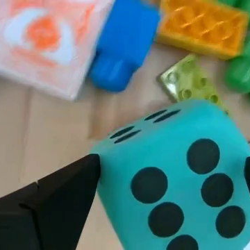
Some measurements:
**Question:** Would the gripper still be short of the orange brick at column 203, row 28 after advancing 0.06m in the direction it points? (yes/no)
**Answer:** Yes.

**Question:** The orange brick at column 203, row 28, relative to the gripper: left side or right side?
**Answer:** Right.

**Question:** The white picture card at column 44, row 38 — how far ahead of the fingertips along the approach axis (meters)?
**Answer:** 0.058m.

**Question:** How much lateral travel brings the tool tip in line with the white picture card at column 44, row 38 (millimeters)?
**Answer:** Left 79mm.

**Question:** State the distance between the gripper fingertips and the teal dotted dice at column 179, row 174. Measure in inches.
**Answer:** 0.3in.

